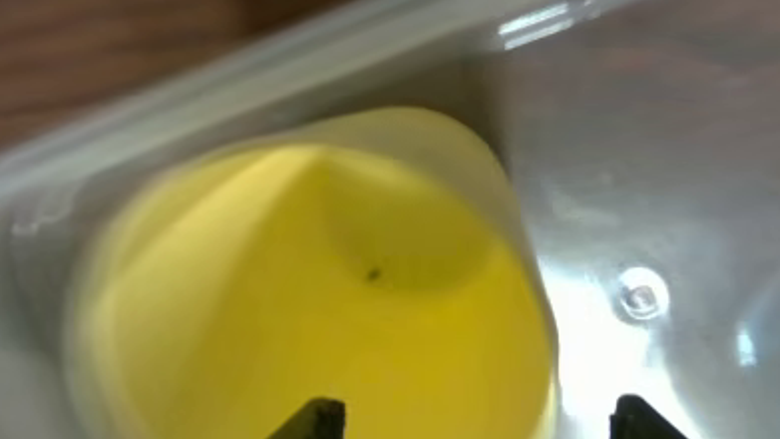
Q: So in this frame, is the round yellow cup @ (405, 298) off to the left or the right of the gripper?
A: left
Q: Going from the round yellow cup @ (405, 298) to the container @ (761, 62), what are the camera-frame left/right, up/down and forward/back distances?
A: right: 3.6 inches / up: 2.4 inches / back: 0.4 inches
